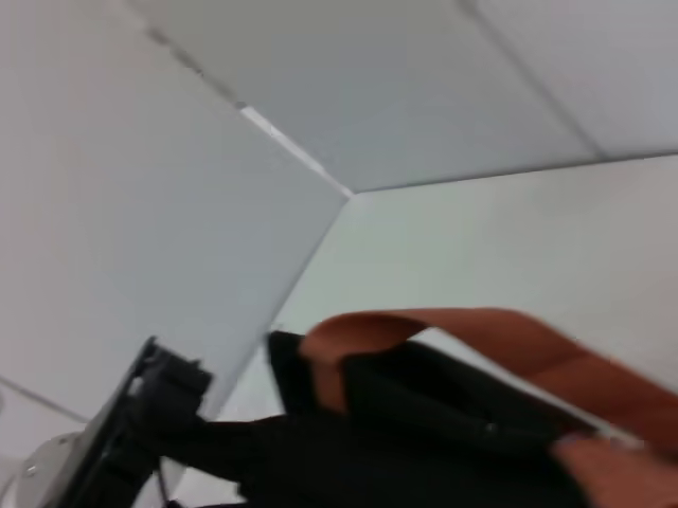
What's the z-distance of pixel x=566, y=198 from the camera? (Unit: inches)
21.0
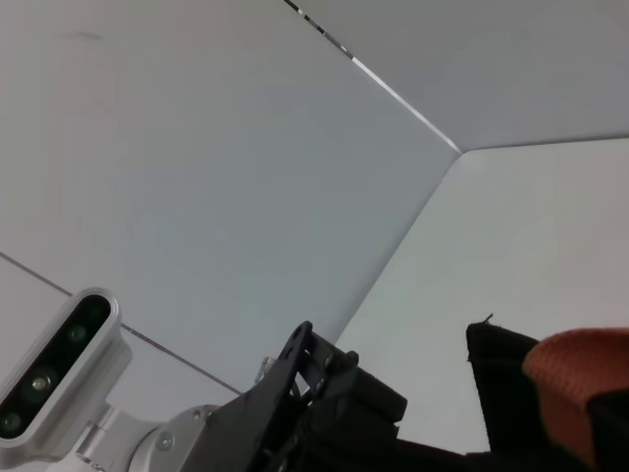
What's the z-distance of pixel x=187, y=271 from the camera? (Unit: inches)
28.6
